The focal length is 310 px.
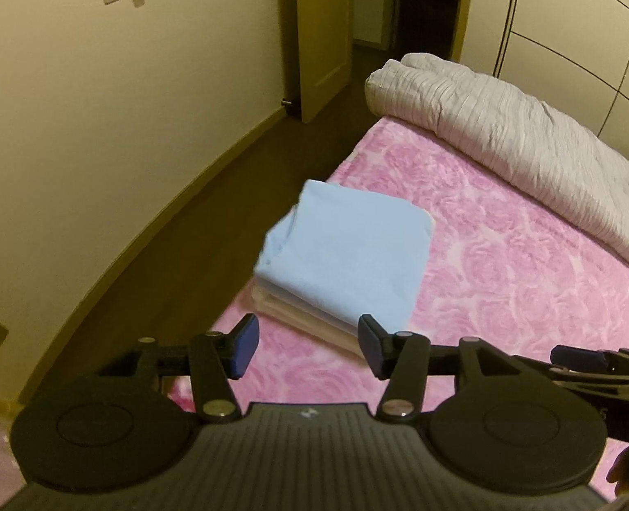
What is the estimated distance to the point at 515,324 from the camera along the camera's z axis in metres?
0.490

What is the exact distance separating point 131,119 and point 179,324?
802 millimetres

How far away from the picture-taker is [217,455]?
0.152 feet

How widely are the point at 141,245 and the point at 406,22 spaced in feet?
9.933

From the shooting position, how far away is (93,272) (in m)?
1.013

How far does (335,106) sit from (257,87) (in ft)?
2.118

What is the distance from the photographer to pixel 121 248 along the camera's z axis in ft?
3.669

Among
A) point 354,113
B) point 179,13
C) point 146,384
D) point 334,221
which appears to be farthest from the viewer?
point 354,113

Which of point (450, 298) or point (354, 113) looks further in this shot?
point (354, 113)

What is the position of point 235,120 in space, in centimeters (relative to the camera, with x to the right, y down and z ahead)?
(-40.6, -69.6, 142.8)

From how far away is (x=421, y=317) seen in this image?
51.1 cm

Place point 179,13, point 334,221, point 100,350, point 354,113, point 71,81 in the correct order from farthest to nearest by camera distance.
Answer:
point 354,113 > point 100,350 > point 179,13 > point 71,81 > point 334,221

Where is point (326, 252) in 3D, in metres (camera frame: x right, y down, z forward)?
(0.018, -0.005, 0.454)

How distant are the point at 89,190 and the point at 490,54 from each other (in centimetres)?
218.6

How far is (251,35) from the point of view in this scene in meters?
1.184

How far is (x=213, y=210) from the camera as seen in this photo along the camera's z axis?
1.378m

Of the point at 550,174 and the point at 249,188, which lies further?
the point at 249,188

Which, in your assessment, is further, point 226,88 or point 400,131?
point 226,88

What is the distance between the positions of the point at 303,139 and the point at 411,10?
202.8 cm

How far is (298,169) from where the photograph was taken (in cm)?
153.6

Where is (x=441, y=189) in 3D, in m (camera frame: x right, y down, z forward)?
(0.311, -0.161, 0.692)

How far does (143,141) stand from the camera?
995mm

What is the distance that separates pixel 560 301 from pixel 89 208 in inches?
57.33
